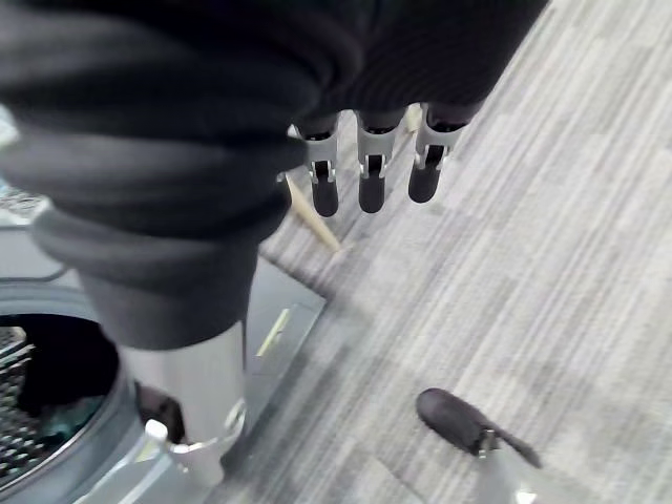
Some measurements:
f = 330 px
**depth of point (436,146)
[A] 7 cm
[B] 27 cm
[C] 14 cm
[D] 52 cm**
C

**Need depth of point (397,259) from the camera.
[A] 68 cm
[B] 38 cm**
A

**the depth at point (326,389)?
[A] 40 cm
[B] 64 cm**
B

**What is the direct line distance between point (326,389) and point (550,375)?
[A] 77 cm
[B] 37 cm**
B

**Say the depth of point (101,179).
[A] 3 cm
[B] 5 cm**
B

